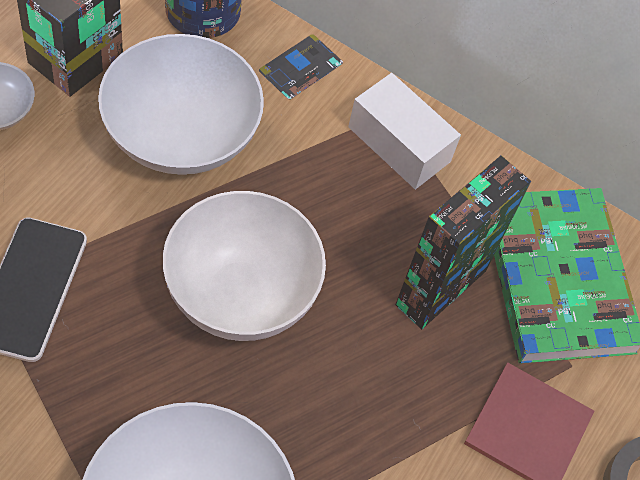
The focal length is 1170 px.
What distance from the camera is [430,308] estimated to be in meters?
1.145

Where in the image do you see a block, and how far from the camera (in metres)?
(403, 130), 1.243 metres

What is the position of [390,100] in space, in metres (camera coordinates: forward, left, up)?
(1.260, -0.076, 0.151)

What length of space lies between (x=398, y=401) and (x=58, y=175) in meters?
0.429

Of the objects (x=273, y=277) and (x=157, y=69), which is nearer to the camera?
(x=273, y=277)

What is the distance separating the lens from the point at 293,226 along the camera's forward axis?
3.866ft

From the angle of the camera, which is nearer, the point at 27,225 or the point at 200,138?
the point at 27,225

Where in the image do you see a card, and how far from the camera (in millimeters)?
(300,66), 1338 millimeters

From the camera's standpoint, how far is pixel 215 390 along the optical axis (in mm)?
1131

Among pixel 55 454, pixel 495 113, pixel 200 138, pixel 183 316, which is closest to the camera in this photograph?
pixel 55 454

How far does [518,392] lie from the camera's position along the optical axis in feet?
3.794

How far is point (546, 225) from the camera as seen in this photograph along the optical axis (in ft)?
4.059

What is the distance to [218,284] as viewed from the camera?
46.59 inches

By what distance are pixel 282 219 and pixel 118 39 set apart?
0.292 metres

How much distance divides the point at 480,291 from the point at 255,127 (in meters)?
0.291

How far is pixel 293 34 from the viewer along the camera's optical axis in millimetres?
1361

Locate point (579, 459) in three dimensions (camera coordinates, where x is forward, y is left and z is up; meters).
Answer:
(1.141, -0.254, -0.215)

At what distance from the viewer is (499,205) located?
1.055 m

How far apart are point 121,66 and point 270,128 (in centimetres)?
17.5
